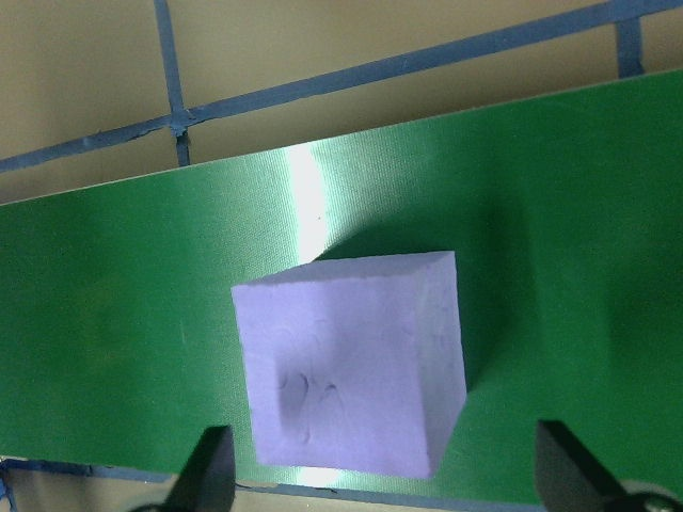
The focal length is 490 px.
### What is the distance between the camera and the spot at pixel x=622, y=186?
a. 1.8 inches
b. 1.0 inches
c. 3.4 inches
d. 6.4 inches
d

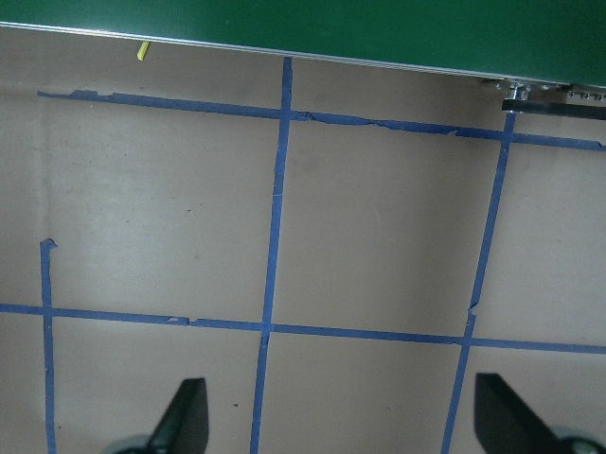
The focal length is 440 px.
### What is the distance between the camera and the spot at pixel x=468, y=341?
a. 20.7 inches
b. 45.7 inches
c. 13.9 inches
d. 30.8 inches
a

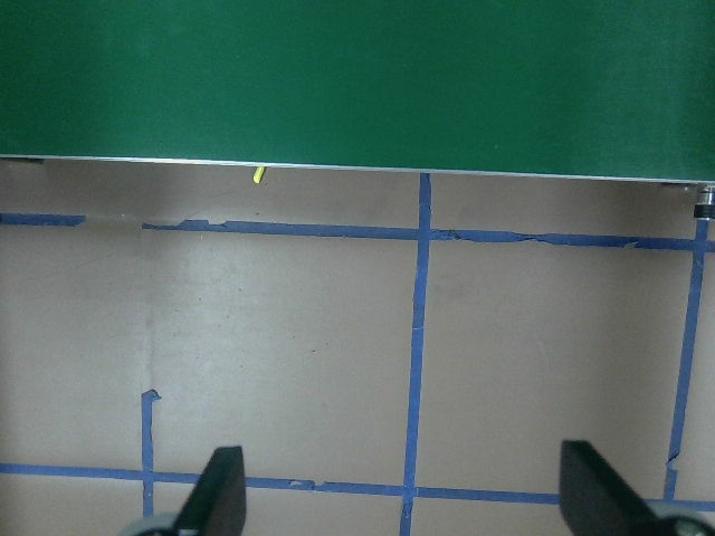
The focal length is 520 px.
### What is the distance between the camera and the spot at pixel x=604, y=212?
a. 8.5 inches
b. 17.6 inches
b

